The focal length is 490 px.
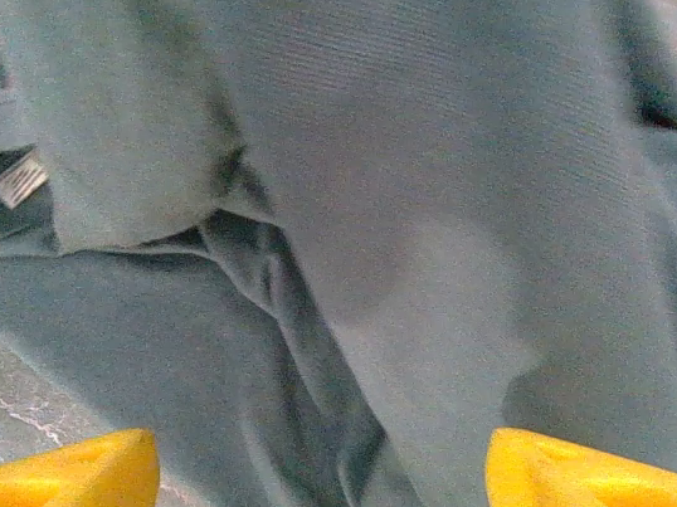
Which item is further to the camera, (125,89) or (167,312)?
(167,312)

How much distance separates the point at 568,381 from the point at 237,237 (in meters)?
0.154

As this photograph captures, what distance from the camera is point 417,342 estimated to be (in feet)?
0.460

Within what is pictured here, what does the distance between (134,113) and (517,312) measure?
4.59 inches

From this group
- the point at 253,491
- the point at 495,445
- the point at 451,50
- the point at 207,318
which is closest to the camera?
the point at 495,445

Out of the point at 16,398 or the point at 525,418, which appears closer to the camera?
the point at 525,418

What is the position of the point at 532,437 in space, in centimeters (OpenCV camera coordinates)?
(3.4, 3.2, 8.6)

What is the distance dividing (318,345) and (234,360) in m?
0.038

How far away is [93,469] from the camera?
72 mm

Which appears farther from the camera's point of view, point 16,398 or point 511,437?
point 16,398

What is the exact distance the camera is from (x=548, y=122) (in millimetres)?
116

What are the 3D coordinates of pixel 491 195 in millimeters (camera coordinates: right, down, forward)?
(38, -14, 123)

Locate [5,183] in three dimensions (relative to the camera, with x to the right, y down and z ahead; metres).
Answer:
(-0.166, -0.035, 0.239)

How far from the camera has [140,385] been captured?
20.7 centimetres

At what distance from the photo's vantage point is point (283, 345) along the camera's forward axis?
0.714 feet

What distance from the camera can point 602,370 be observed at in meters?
0.131

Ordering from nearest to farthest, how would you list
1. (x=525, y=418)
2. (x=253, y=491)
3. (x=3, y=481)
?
1. (x=3, y=481)
2. (x=525, y=418)
3. (x=253, y=491)

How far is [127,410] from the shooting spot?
0.662 feet

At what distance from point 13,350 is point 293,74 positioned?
7.31 inches

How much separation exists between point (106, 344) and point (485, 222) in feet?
0.566

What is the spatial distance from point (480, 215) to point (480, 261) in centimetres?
1.2

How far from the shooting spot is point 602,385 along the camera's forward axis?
0.133m

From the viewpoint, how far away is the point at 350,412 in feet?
0.665
